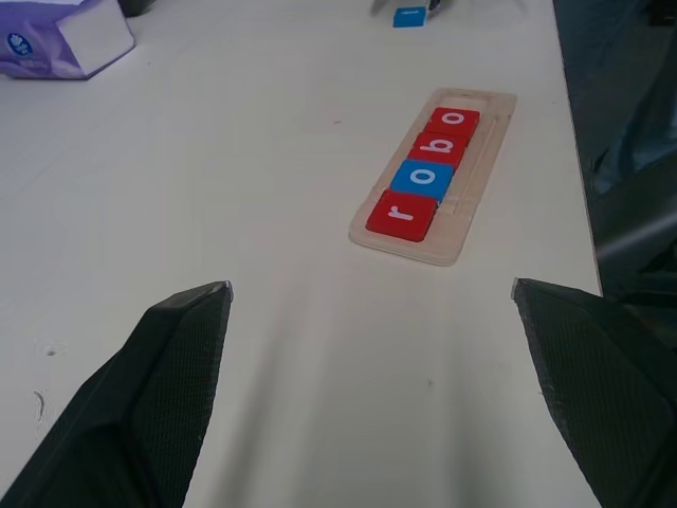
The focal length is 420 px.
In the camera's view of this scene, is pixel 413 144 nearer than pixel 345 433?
No

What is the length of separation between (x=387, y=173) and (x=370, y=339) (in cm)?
10.9

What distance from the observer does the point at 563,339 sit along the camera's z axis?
83mm

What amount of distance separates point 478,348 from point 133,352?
134 millimetres

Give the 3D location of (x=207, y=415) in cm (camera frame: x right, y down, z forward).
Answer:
(-2.7, 3.3, 8.6)

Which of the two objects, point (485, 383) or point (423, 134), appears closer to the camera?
point (485, 383)

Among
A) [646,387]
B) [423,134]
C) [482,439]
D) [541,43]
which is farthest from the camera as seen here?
[541,43]

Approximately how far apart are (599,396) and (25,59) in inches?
20.74

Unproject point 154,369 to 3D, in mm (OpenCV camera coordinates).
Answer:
(-29, 18, 65)

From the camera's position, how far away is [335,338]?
0.177m

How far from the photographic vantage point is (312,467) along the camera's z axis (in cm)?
14.3

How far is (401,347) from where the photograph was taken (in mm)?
170

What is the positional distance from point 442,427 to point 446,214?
10.8 cm

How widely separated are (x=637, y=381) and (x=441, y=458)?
0.303 feet

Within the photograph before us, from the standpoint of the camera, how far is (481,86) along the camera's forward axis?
0.979 feet

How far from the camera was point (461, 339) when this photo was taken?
16.9 centimetres

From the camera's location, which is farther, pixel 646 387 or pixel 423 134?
pixel 423 134

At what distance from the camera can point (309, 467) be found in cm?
14.3

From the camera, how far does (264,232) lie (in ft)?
0.733

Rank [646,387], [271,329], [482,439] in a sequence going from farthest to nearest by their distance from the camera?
[271,329] → [482,439] → [646,387]

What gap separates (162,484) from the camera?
6.6 centimetres

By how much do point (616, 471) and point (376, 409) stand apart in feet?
0.310

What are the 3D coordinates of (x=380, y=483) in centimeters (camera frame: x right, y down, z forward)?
(1.4, 7.6, 13.7)
